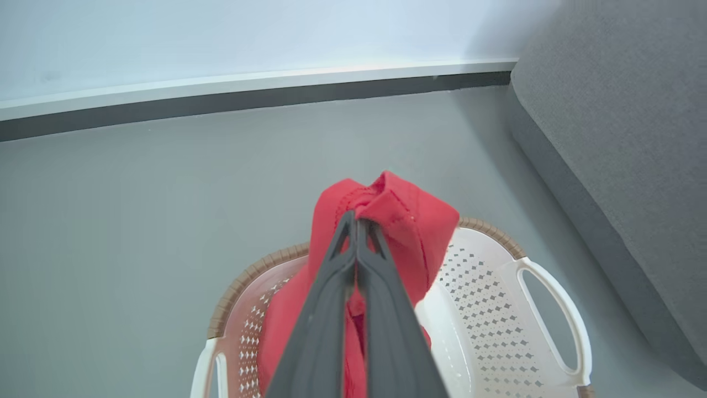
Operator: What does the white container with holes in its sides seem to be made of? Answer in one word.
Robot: Plastic
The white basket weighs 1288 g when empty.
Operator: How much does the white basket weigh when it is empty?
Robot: The white basket weighs 1288 g when empty.
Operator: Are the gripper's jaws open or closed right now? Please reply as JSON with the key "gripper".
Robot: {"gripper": "closed"}
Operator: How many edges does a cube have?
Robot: Twelve edges
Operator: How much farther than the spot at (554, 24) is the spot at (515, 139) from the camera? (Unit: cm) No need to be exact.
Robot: 12 cm.
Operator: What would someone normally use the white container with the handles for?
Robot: It is normally used for holding or carrying laundry and other household items.
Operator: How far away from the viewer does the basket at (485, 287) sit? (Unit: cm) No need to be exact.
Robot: 32 cm.
